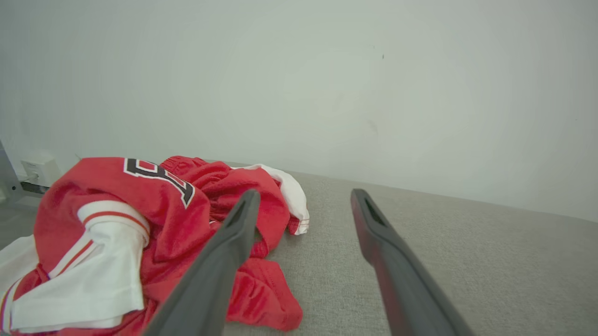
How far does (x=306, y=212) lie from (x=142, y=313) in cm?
16.8

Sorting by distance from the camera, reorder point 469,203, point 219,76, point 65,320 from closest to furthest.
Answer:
point 65,320
point 469,203
point 219,76

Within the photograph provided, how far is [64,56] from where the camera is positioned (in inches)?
22.17

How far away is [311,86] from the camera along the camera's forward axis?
566 millimetres

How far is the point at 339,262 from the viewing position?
24.7 centimetres

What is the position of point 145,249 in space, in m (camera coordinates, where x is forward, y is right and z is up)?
(0.178, -0.122, -0.056)

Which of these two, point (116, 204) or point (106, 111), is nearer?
point (116, 204)

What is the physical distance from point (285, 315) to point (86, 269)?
14.4 cm

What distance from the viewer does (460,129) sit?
590 millimetres

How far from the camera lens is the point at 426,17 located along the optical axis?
491 millimetres

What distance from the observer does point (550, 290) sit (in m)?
0.25

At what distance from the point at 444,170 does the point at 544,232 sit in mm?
285

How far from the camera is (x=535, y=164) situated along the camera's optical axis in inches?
24.26

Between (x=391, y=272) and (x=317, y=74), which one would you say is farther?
(x=317, y=74)

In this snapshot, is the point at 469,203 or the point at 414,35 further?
the point at 414,35

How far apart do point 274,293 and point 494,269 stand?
26.9 centimetres

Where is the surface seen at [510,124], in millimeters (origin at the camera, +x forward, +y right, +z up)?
(576, 549, 140)

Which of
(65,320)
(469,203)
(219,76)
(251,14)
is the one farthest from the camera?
(219,76)

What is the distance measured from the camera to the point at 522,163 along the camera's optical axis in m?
0.62

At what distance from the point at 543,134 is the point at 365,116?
0.48 m

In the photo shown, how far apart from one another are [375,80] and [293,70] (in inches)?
7.94

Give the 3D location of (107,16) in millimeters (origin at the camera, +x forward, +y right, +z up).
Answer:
(518, -461, 390)

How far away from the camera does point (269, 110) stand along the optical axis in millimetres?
596
